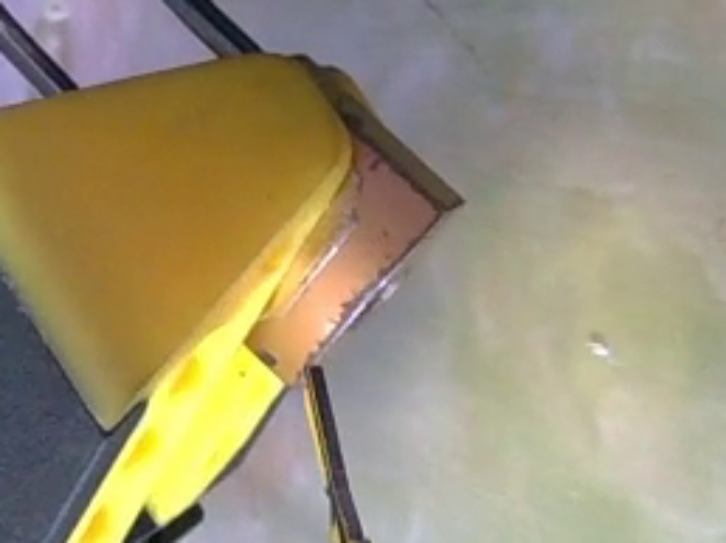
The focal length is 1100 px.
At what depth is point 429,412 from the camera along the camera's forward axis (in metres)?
0.176

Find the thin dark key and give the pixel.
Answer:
[336,479]

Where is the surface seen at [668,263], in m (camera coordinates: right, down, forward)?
(0.035, -0.001, 0.125)

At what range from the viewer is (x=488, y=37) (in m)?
0.153

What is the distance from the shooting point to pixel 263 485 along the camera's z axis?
0.240m

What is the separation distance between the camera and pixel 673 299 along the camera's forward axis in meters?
0.125

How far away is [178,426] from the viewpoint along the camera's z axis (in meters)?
0.123

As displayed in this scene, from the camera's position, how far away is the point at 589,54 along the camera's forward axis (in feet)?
0.441

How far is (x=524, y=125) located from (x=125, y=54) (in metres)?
0.194

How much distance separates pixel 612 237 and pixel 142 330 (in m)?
0.059

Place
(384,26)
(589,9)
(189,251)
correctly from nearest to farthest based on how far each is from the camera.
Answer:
(189,251) < (589,9) < (384,26)

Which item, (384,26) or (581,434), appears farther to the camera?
(384,26)

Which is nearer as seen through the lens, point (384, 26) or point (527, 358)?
point (527, 358)

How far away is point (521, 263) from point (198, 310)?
5.7cm

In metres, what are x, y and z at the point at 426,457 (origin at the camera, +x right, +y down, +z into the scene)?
(0.010, 0.029, 0.177)

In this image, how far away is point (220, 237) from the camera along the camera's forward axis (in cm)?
10.9

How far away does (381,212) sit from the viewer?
0.118 metres

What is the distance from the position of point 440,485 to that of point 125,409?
0.263 ft
